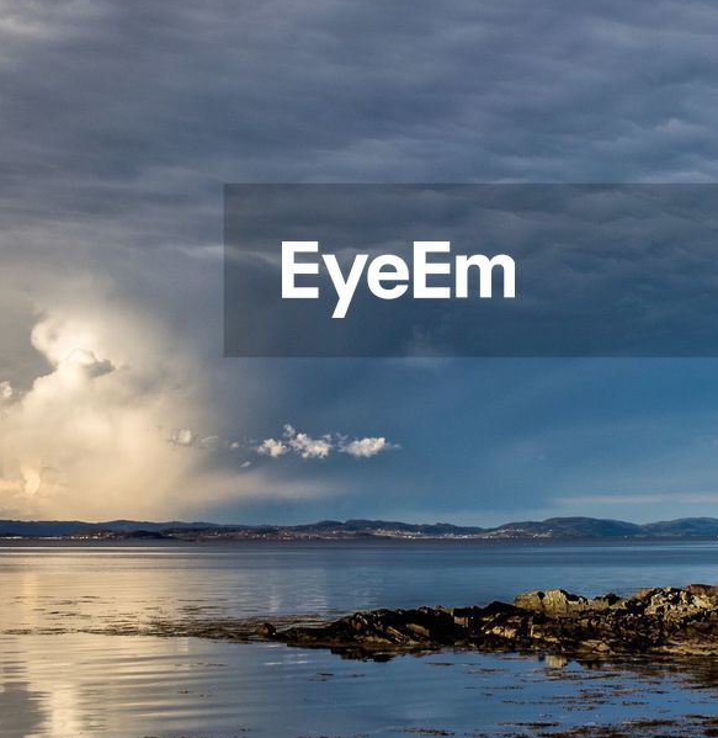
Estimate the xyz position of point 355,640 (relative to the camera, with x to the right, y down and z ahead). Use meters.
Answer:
(-0.06, 12.33, 57.98)

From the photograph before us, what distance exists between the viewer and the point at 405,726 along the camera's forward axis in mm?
32940

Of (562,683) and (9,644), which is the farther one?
(9,644)

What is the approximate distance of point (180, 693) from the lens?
1560 inches

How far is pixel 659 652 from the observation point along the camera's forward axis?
50.9 metres

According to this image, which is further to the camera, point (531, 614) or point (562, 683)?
point (531, 614)

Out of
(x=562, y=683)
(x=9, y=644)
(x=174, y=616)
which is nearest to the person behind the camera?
(x=562, y=683)

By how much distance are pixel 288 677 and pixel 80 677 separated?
699cm

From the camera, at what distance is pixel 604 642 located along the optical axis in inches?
2157

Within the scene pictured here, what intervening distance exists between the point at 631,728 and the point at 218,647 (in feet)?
91.0

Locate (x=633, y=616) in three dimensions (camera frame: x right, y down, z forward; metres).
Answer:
(13.55, 12.12, 60.99)

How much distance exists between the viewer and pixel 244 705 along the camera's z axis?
121ft

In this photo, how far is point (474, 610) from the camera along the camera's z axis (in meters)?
64.5

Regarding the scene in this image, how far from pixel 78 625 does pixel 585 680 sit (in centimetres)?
3333

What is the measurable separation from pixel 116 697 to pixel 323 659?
13.8m

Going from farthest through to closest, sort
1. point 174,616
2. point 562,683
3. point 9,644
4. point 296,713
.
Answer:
point 174,616 > point 9,644 > point 562,683 > point 296,713

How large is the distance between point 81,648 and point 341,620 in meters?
12.3

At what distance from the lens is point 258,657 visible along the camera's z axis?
2010 inches

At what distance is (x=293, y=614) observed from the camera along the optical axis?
7459cm

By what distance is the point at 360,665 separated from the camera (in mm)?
48862

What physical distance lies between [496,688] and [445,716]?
7.05m

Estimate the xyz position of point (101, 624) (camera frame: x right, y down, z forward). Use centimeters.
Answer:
(-1338, 1329, 6759)
